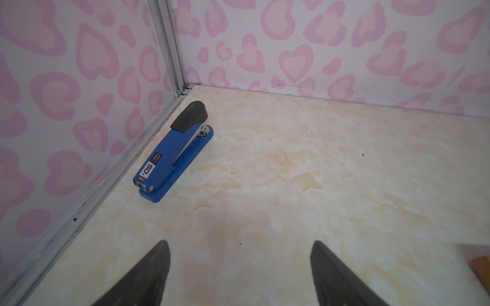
[request] Is the blue stapler near (189, 135) left or right of the robot hand? Tell me briefly.
[reply] Left!
[request] Measured only along the gripper's pointing direction, how far away from the fingertips is the blue stapler near (189, 135), in cm? Tell me briefly.
[reply] 18.0 centimetres in the pointing direction.
